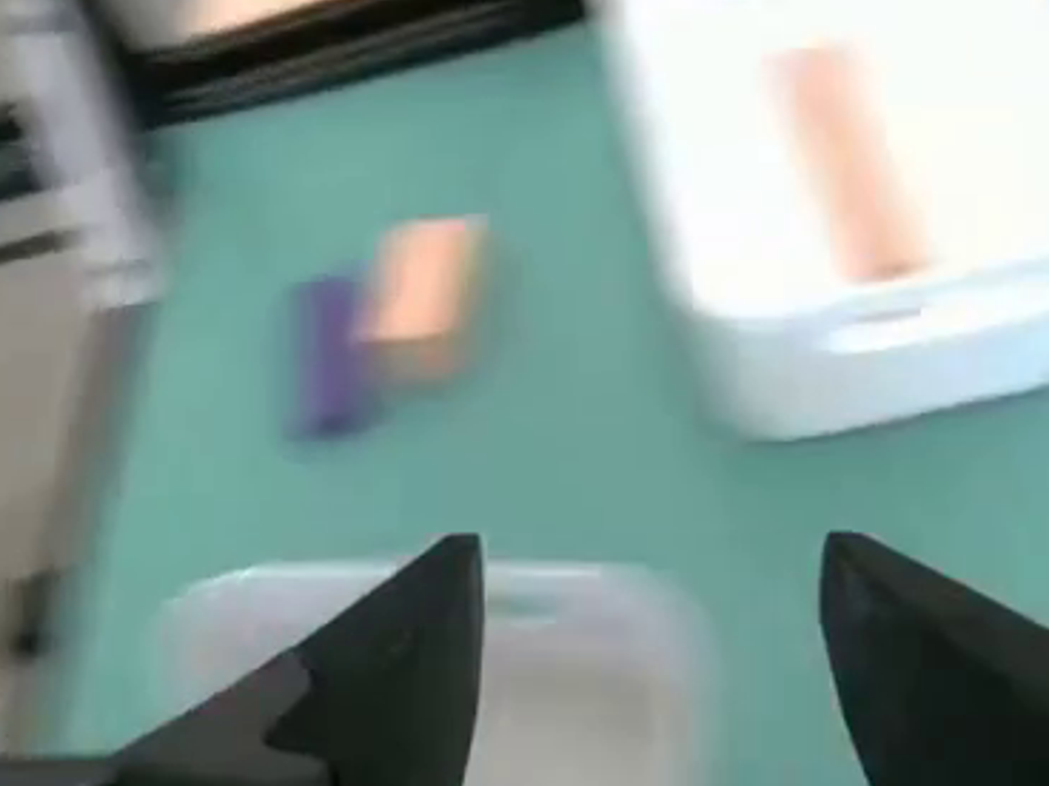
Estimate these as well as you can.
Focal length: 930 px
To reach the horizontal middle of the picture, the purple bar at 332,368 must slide right.
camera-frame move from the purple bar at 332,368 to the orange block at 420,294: 36 mm to the right, 28 mm up and 10 mm back
